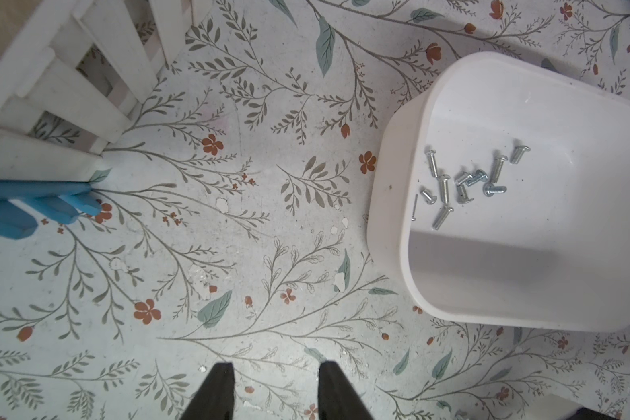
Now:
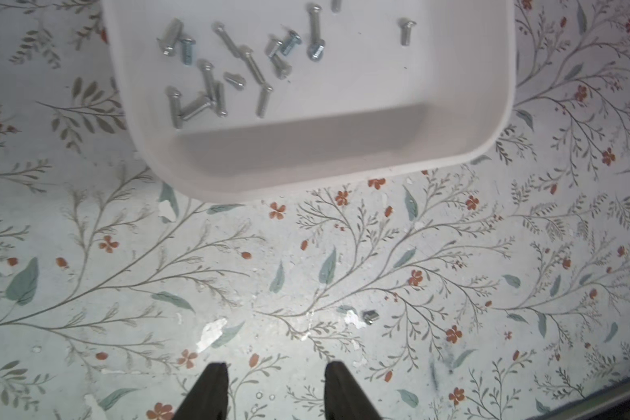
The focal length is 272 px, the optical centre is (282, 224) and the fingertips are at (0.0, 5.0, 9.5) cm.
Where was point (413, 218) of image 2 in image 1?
[516, 343]
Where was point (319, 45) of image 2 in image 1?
[495, 186]
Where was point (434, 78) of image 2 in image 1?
[566, 234]
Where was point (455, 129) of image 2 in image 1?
[576, 285]
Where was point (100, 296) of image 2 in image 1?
[266, 337]
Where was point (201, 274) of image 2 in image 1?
[347, 342]
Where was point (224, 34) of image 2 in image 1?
[432, 158]
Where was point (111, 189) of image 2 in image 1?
[306, 251]
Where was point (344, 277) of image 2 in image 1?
[451, 377]
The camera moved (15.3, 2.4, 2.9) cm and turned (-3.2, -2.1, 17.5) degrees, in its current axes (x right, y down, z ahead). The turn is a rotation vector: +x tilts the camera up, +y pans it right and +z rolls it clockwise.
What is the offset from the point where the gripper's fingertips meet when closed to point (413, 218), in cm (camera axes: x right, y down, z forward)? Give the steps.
Same point in image 1: (516, 343)
Lens distortion: small
Without the rotation = (516, 343) rotated by (3.2, 2.1, -17.5) degrees = (554, 251)
Shift in x = 554 − 413 = 141 px
Pixels from centre = 554 − 282 = 272 px
Depth = (focal length × move right − pixels from centre × move ahead) / shift = (272 × 15.3 − 272 × 2.9) / 141 = (4161.6 − 788.8) / 141 = 3372.8 / 141 = 23.9 cm
Right of the camera = (x − centre x) × depth / focal length = (413 − 282) × 23.9 / 272 = 11.5 cm
Down from the camera = (y − centre y) × depth / focal length = (218 − 224) × 23.9 / 272 = -0.5 cm
From the fingertips = (right, down, depth) − fingertips = (11.5, -0.5, 23.9) − (0.0, 5.0, 9.5) = (11.5, -5.5, 14.4) cm
Between the fingers? no
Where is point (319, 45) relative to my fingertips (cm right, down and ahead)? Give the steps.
Same point in image 1: (495, 186)
Lens distortion: small
Without the rotation = (495, 186) rotated by (3.2, 2.1, -17.5) degrees = (490, 102)
Shift in x = 490 − 319 = 171 px
Pixels from centre = 490 − 282 = 208 px
Depth = (focal length × move right − pixels from centre × move ahead) / shift = (272 × 15.3 − 208 × 2.9) / 171 = (4161.6 − 603.2) / 171 = 3558.4 / 171 = 20.8 cm
Right of the camera ≈ 2.9 cm
Down from the camera ≈ -12.9 cm
From the fingertips = (right, down, depth) − fingertips = (2.9, -12.9, 20.8) − (0.0, 5.0, 9.5) = (2.9, -17.9, 11.3) cm
Between the fingers? no
